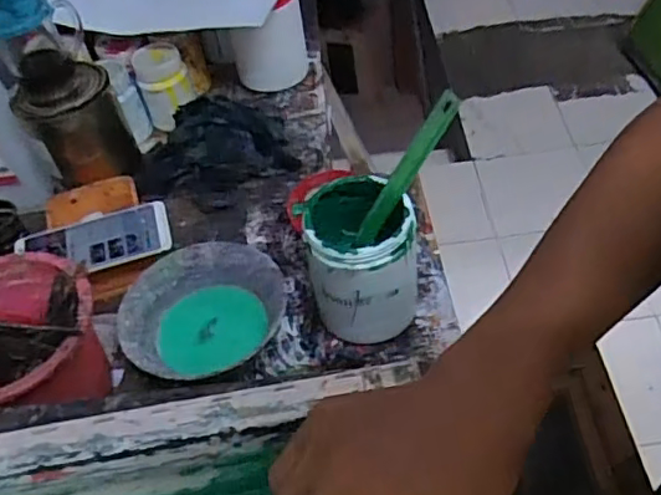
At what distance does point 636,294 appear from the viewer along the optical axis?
1.152ft

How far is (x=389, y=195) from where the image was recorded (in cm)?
60.9

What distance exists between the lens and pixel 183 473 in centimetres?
43.1

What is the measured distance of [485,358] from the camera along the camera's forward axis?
12.44 inches

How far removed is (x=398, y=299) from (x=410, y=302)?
0.077 feet

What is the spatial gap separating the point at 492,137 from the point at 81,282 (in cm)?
158.9

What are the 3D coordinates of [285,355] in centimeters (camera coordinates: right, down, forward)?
(-4.4, 10.5, 68.3)

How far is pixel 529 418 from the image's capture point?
1.012 feet

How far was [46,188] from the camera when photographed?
0.838 m

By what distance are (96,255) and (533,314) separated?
517 mm

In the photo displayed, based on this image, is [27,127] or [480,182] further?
[480,182]

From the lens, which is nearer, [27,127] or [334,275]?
[334,275]

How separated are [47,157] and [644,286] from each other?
68.4 cm

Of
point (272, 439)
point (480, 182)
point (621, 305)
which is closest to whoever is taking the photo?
point (621, 305)

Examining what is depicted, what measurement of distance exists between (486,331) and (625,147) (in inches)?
5.38

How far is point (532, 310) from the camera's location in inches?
13.35

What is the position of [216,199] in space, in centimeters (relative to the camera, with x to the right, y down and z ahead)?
(-13.3, -5.6, 82.9)

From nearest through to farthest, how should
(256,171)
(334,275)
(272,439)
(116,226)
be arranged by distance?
(272,439) → (334,275) → (116,226) → (256,171)

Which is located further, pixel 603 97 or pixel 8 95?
pixel 603 97

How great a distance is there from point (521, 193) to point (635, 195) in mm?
1612

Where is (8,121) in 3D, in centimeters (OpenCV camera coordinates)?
(-35.1, -13.7, 78.1)

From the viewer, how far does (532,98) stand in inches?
82.24

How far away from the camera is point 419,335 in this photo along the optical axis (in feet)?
2.237
